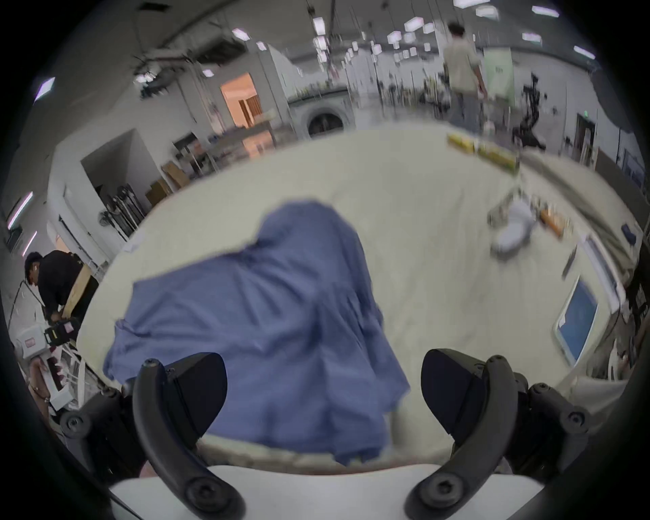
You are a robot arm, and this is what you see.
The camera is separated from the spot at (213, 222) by 51.2 cm.
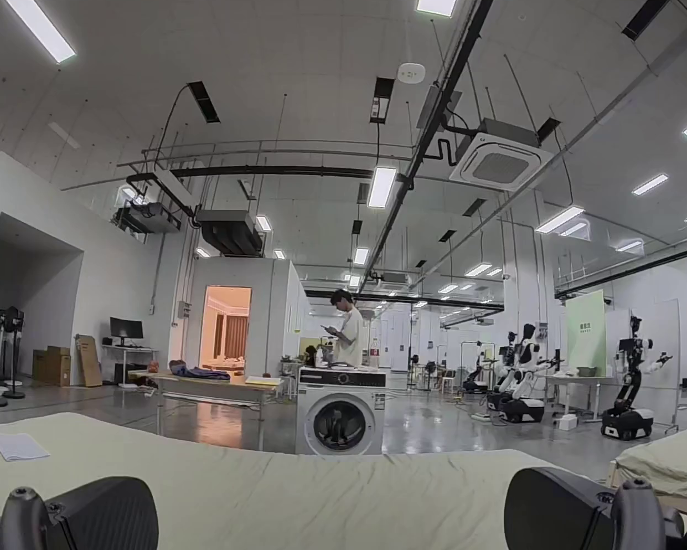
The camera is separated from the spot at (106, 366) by 468.9 cm.
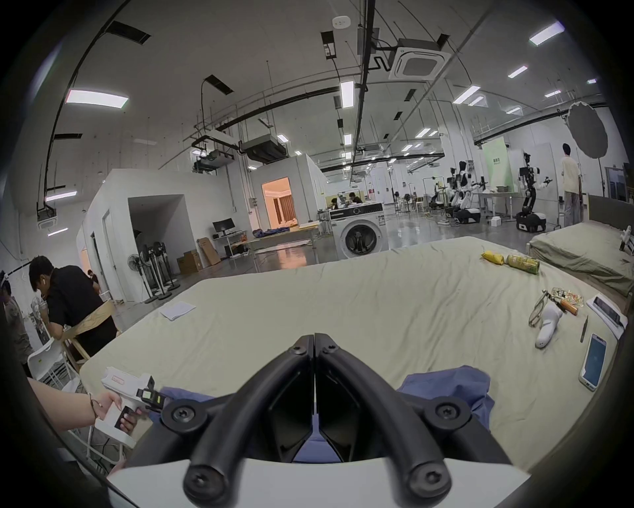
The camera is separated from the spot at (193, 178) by 489.5 cm.
